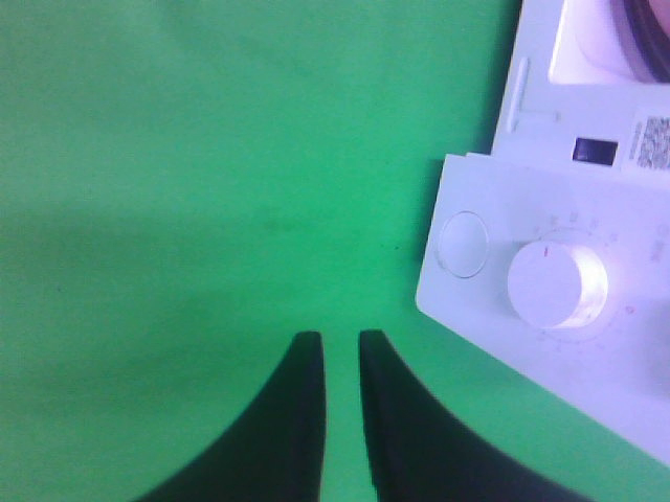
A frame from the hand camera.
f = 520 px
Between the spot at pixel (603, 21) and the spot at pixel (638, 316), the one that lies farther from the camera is the spot at pixel (603, 21).
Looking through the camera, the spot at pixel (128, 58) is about 21.3 centimetres away.
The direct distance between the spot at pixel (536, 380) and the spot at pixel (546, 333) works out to 2.2 centimetres.
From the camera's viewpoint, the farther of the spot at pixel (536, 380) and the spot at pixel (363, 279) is the spot at pixel (363, 279).
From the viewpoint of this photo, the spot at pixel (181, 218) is 23.9 centimetres away.
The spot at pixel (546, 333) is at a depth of 22.9 centimetres.
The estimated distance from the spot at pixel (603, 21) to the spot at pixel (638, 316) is 18.2 centimetres.
